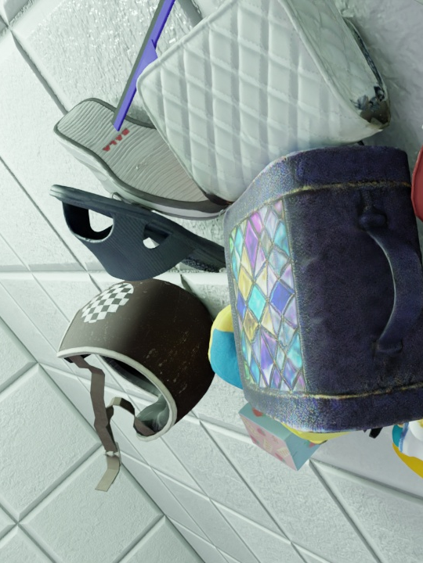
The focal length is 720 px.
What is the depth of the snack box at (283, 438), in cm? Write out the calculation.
Edges: (239, 411), (313, 454)
Actual size across the view: about 12.2 cm
Apparent size = sqrt((313 - 239)^2 + (454 - 411)^2) = 86 px
Depth = focal length * actual size / apparent size = 720 * 12.2 / 86 = 102.1 cm
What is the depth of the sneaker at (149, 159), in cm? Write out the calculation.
Edges: (81, 101), (198, 220)
Actual size across the view: about 19.7 cm
Apparent size = sqrt((198 - 81)^2 + (220 - 101)^2) = 167 px
Depth = focal length * actual size / apparent size = 720 * 19.7 / 167 = 84.9 cm
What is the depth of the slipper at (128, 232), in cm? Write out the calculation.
Edges: (64, 217), (225, 266)
Actual size across the view: about 19.3 cm
Apparent size = sqrt((225 - 64)^2 + (266 - 217)^2) = 168 px
Depth = focal length * actual size / apparent size = 720 * 19.3 / 168 = 82.7 cm
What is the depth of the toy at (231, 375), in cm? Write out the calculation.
Edges: (212, 321), (322, 443)
Actual size across the view: about 19.8 cm
Apparent size = sqrt((322 - 212)^2 + (443 - 321)^2) = 164 px
Depth = focal length * actual size / apparent size = 720 * 19.8 / 164 = 86.9 cm
